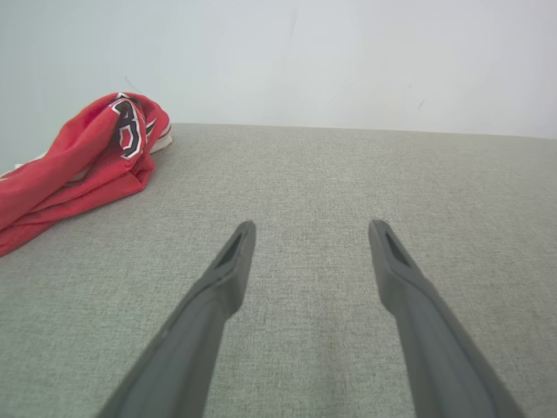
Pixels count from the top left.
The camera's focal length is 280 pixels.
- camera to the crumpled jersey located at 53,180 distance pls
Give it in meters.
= 0.223
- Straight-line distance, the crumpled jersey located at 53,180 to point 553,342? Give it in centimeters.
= 36.5
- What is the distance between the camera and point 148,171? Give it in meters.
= 0.293
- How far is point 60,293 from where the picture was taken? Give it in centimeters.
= 19.2
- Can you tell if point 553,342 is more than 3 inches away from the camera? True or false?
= True.
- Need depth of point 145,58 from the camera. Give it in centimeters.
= 56.4
